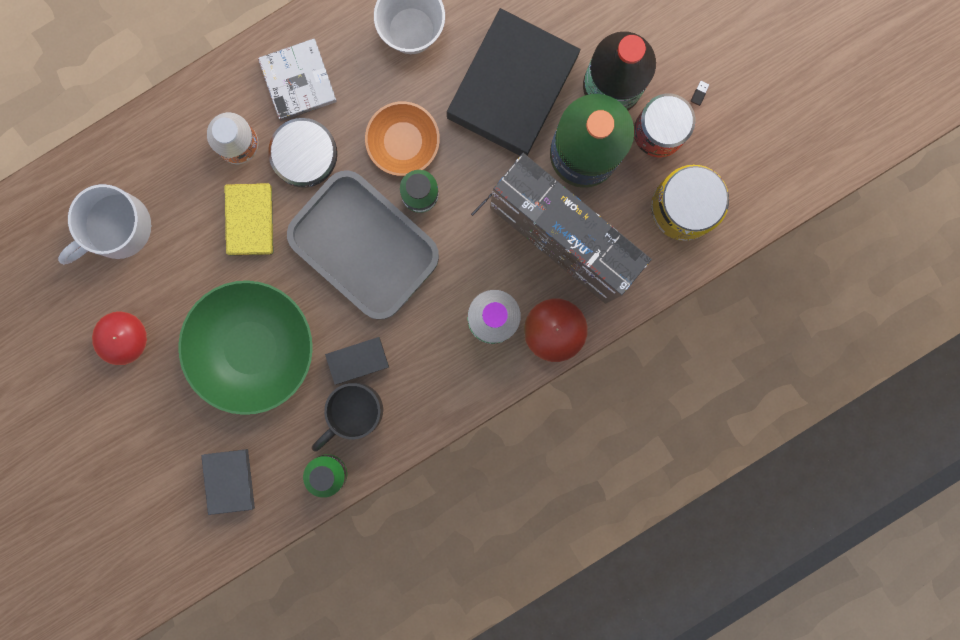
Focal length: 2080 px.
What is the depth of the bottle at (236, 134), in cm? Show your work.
Physical size ≈ 5.1 cm
Opposite edges: (217, 153), (247, 124)
Apparent size = sqrt((247 - 217)^2 + (153 - 124)^2) = 42 px
Depth = focal length * physical size / apparent size = 2080 * 5.1 / 42 = 252.6 cm
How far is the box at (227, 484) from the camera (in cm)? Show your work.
Physical size ≈ 7.3 cm
Opposite edges: (224, 452), (231, 511)
Apparent size = sqrt((231 - 224)^2 + (511 - 452)^2) = 59 px
Depth = focal length * physical size / apparent size = 2080 * 7.3 / 59 = 257.4 cm
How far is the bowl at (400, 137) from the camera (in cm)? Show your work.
Physical size ≈ 9.1 cm
Opposite edges: (367, 149), (436, 126)
Apparent size = sqrt((436 - 367)^2 + (149 - 126)^2) = 73 px
Depth = focal length * physical size / apparent size = 2080 * 9.1 / 73 = 259.3 cm
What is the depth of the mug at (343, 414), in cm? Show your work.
Physical size ≈ 6.6 cm
Opposite edges: (336, 389), (351, 438)
Apparent size = sqrt((351 - 336)^2 + (438 - 389)^2) = 51 px
Depth = focal length * physical size / apparent size = 2080 * 6.6 / 51 = 269.2 cm
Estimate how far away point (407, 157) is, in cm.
263.5
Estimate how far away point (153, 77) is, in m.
3.385
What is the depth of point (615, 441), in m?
3.376
